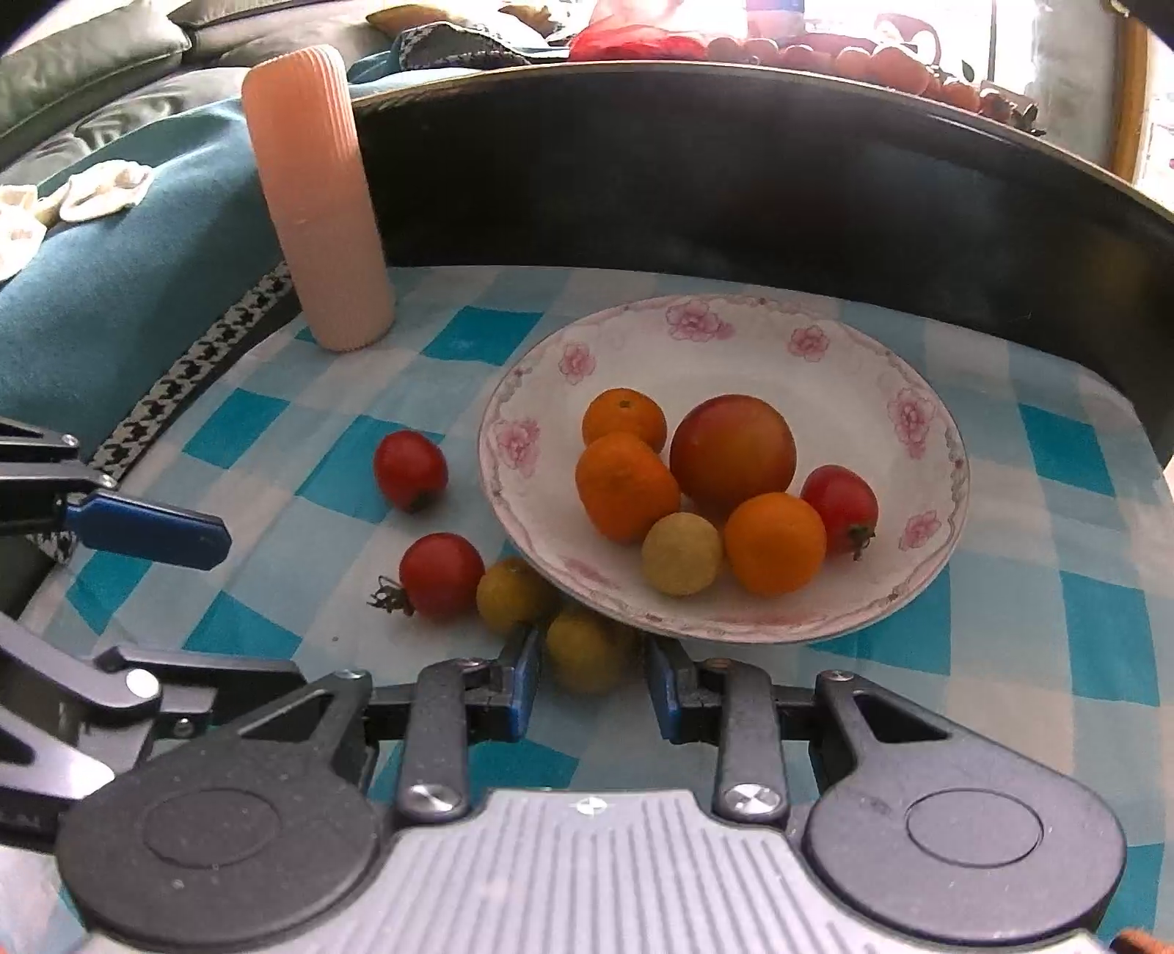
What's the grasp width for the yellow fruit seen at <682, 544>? About 2.5 cm
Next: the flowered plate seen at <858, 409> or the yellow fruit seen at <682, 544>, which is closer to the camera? The yellow fruit
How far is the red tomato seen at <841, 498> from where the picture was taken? About 16.4 cm
